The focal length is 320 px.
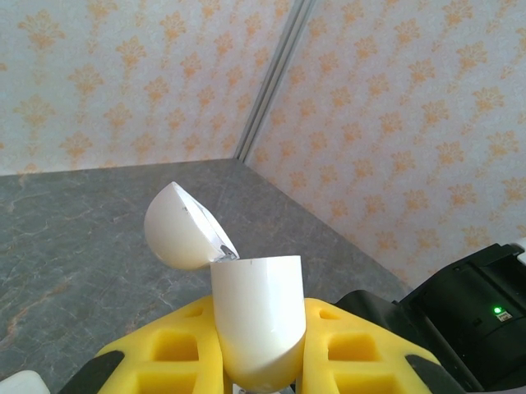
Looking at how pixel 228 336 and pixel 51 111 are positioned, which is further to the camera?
pixel 51 111

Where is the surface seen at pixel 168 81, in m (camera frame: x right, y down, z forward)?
(-0.187, -0.241, 0.668)

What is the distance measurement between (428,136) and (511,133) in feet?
0.475

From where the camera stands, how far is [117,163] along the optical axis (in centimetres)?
68.6

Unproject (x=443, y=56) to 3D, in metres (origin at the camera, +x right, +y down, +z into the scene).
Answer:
(0.384, -0.295, 0.667)

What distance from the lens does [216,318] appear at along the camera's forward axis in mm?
71

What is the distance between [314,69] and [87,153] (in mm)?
575

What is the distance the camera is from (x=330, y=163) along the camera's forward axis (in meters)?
0.845

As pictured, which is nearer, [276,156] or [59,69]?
[59,69]

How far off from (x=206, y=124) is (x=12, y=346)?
2.039 feet

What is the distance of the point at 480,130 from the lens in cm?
64.8

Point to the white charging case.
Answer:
(259,321)

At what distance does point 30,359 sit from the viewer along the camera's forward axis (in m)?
0.306

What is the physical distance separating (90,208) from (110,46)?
276mm

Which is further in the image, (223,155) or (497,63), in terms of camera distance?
(223,155)

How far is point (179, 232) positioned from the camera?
2.85 inches

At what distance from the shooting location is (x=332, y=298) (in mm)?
572

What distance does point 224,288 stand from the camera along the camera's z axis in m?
0.068
